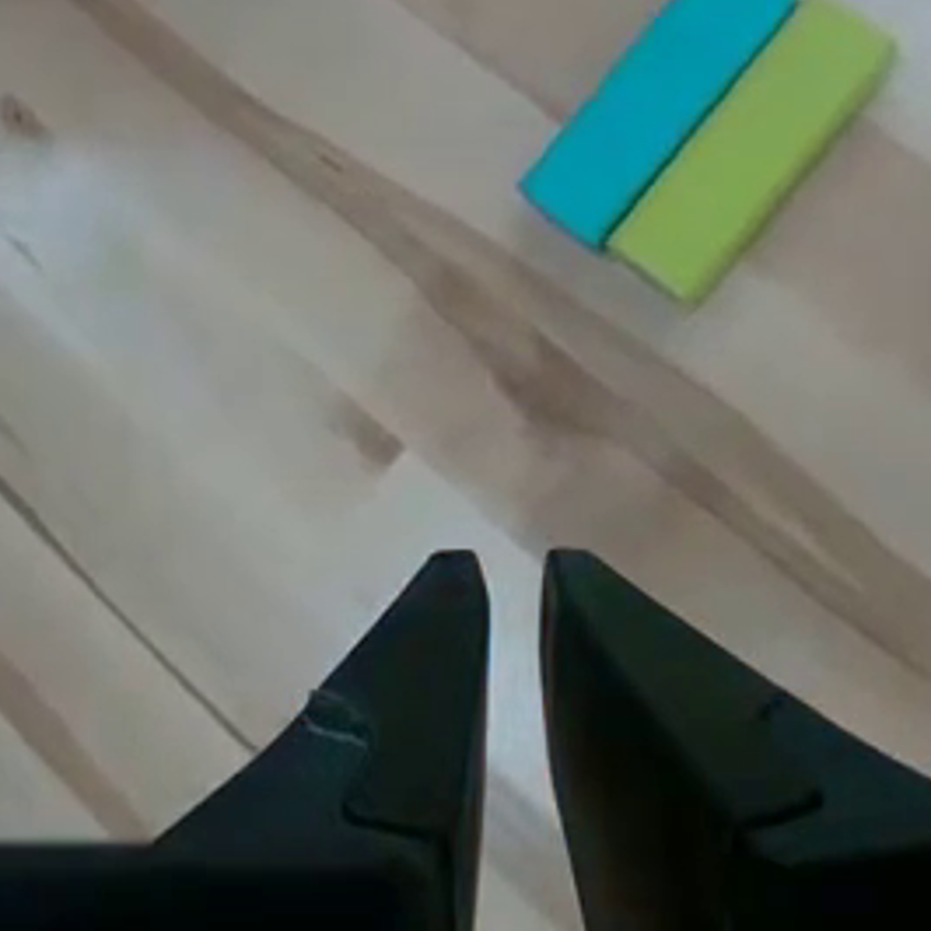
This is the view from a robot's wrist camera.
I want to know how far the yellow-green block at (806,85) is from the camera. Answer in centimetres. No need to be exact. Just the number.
26
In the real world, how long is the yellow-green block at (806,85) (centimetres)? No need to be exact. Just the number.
8
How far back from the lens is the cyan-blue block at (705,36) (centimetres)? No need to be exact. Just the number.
27
